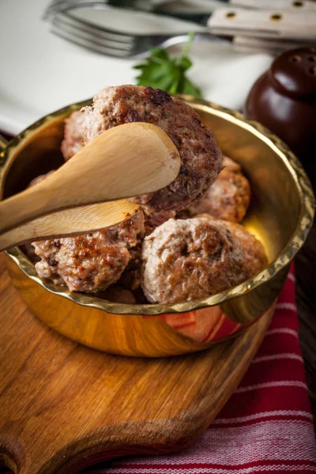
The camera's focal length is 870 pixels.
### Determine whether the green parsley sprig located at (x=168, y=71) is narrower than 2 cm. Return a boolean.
False

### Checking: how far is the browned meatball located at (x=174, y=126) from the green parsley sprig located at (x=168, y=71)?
Just about 19.0 cm.

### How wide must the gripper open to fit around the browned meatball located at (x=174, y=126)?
About 5.6 cm.

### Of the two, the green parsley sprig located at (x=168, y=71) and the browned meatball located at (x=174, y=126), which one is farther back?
Looks like the green parsley sprig.

